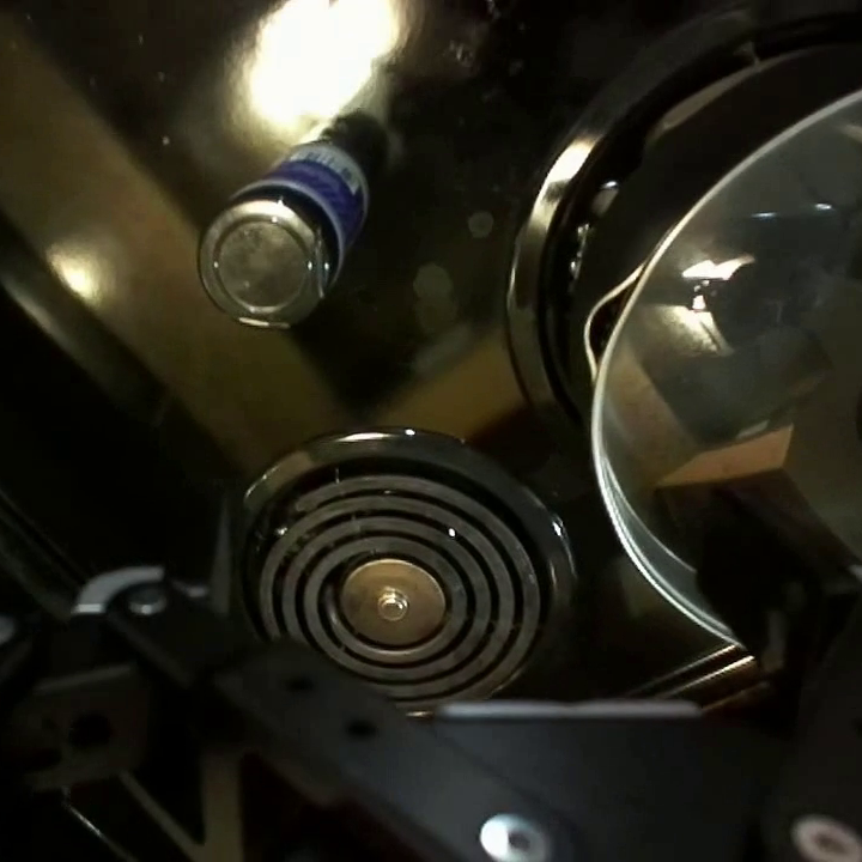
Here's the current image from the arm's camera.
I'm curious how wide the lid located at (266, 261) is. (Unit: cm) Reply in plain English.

It measures about 4.1 cm.

